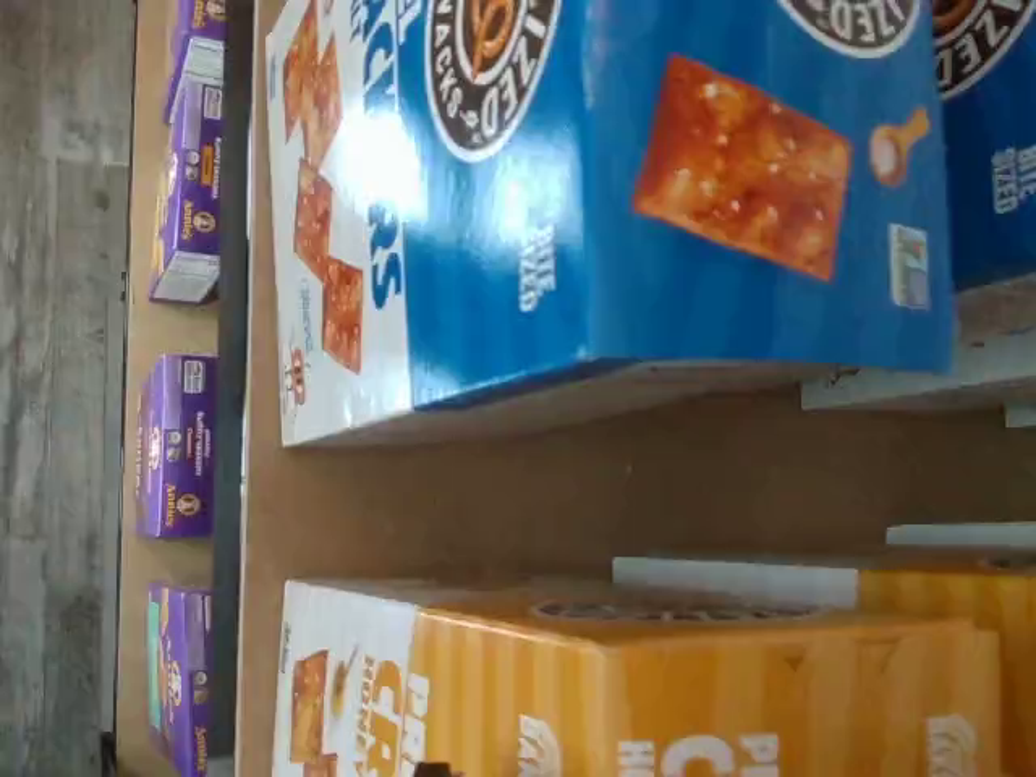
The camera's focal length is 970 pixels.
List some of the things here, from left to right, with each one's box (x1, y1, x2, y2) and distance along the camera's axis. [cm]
purple cracker box: [136, 355, 217, 539], 74.6 cm
purple cracker box: [147, 584, 212, 777], 75.7 cm
purple cracker box: [149, 83, 223, 303], 78.4 cm
purple cracker box: [163, 0, 227, 123], 79.0 cm
blue pretzel snack box: [264, 0, 953, 444], 15.4 cm
yellow pretzel snack box: [274, 581, 999, 777], 21.6 cm
yellow pretzel snack box: [614, 549, 1036, 777], 22.1 cm
blue pretzel snack box: [934, 0, 1036, 335], 22.2 cm

